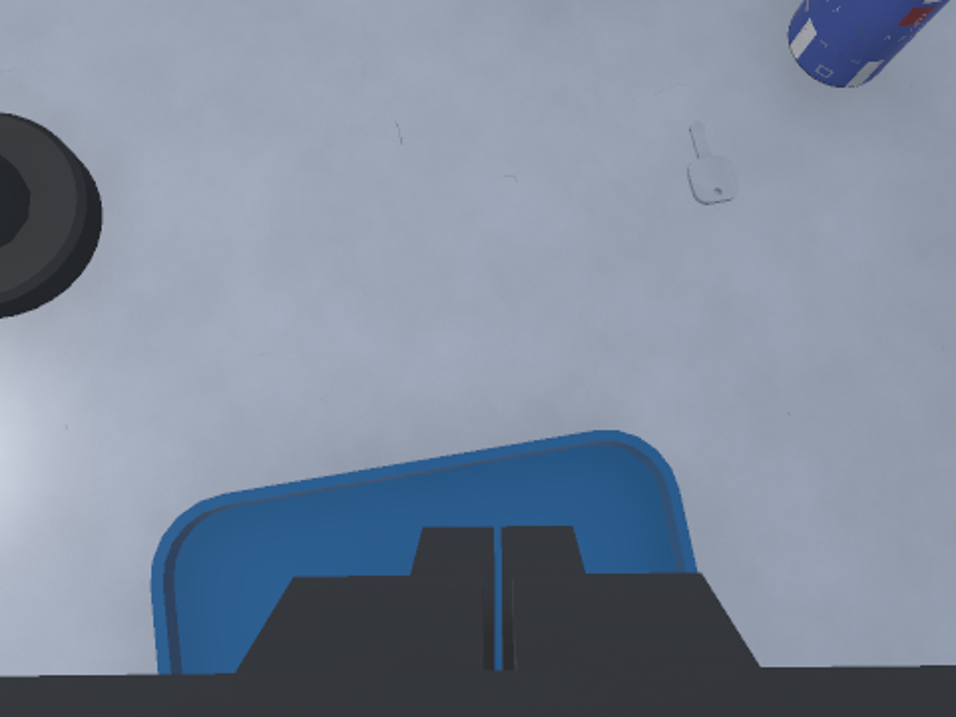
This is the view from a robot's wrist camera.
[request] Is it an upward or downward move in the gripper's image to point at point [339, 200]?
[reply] up
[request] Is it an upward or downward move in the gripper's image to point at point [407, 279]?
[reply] up
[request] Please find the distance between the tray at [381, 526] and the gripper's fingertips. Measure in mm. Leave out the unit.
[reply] 234
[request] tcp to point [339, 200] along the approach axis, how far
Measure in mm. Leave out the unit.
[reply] 272
